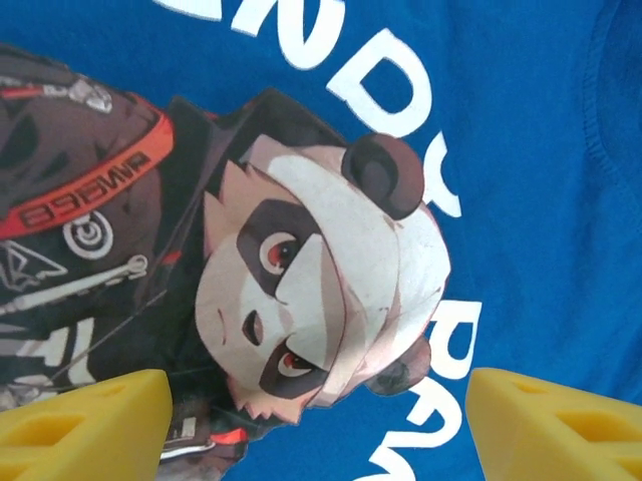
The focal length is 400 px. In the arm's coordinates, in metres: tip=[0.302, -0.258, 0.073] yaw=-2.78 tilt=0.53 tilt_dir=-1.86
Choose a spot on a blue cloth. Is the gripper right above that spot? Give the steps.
Blue cloth: pixel (536, 80)
Spot straight below the gripper: (279, 345)
Offset right in the picture ~ 0.103 m
Offset up in the picture ~ 0.096 m
Picture right, in the arm's axes = (cos(yaw), sin(yaw)) = (cos(-2.78), sin(-2.78)) = (-0.935, -0.354)
Picture up, in the arm's axes = (-sin(yaw), cos(yaw)) = (0.354, -0.935)
Move = offset right * picture right + offset up * picture up = 0.103 * (-0.935, -0.354) + 0.096 * (0.354, -0.935) = (-0.062, -0.126) m
Target = tip + move = (0.302, -0.258) + (-0.062, -0.126) = (0.240, -0.384) m
Distance to move = sqrt((-0.062)**2 + (-0.126)**2) = 0.140 m
Lined up (within 0.02 m)? 0.140 >= 0.02, so no
